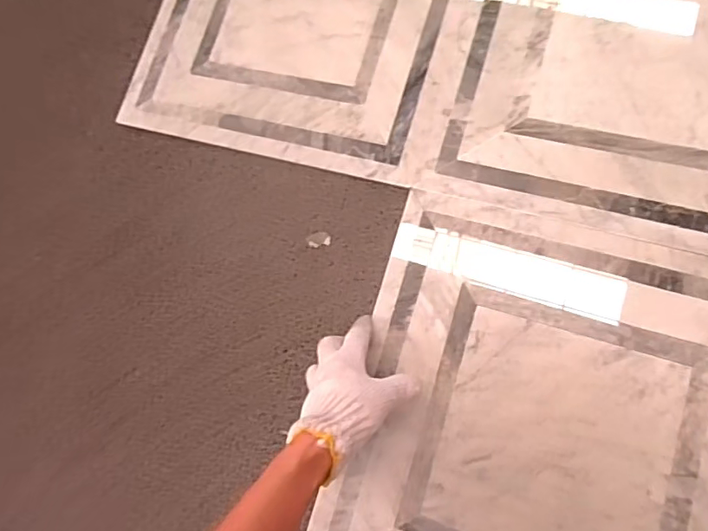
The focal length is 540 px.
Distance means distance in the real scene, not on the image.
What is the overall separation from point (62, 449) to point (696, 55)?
81.5 cm

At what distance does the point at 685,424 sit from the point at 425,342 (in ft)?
0.798

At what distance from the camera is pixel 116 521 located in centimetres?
63.7

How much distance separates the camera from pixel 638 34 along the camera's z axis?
501 mm

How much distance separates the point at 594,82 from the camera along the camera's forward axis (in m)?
0.513

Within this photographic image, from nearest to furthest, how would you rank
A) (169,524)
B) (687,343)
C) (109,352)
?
(687,343) → (169,524) → (109,352)

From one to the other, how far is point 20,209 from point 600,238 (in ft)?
2.364

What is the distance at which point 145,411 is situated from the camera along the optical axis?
2.140 feet

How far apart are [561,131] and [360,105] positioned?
223 millimetres

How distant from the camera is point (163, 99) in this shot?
69.5cm

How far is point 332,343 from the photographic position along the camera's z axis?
1.753 ft

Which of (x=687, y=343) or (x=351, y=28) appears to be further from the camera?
(x=351, y=28)

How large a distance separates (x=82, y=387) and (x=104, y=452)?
0.080m

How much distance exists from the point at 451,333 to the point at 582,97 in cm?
27.6

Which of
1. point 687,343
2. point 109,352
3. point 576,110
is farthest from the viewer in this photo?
point 109,352

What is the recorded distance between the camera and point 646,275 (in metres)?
0.472

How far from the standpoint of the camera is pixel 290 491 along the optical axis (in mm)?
395

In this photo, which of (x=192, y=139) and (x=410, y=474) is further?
(x=192, y=139)

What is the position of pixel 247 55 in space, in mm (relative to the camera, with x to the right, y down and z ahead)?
(-125, -259, 662)

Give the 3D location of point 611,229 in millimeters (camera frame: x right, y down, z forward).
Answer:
(248, -35, 485)

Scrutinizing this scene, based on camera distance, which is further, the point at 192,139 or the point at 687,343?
the point at 192,139

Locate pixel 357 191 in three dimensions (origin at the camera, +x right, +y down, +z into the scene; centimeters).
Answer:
(0.8, -8.5, 59.5)

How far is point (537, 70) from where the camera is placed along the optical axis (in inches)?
21.03
